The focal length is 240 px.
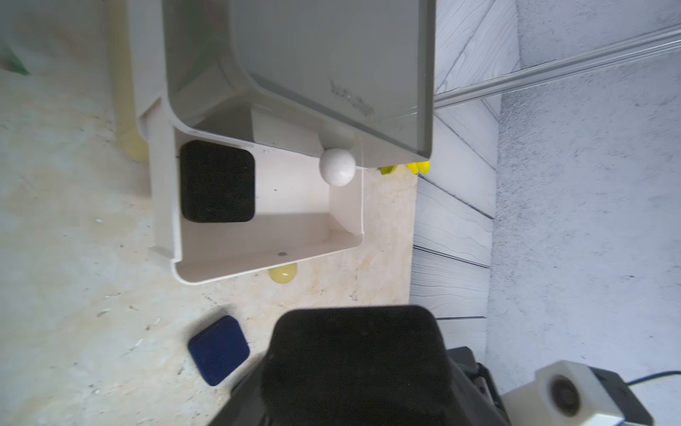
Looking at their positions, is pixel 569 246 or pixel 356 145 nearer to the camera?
pixel 356 145

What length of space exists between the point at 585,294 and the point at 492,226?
23.5 cm

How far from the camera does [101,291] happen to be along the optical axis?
21.0cm

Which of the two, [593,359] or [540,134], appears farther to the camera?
[540,134]

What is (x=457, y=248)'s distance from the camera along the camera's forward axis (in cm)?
70.6

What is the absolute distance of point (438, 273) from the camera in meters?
0.729

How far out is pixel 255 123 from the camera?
123 mm

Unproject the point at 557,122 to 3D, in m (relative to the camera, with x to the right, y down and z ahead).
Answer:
(0.518, -0.240, 0.588)

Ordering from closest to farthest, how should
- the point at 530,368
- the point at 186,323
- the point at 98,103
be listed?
the point at 98,103, the point at 186,323, the point at 530,368

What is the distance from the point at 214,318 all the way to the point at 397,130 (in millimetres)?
284

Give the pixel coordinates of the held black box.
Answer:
(354, 354)

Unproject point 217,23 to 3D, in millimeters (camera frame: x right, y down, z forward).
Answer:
(-46, -67, 84)

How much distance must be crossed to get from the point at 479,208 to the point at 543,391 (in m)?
0.595

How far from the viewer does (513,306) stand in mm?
626

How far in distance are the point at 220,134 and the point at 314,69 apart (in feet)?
0.229

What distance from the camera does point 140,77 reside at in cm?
15.5

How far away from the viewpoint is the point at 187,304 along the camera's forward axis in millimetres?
263

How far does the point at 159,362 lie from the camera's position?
246 millimetres
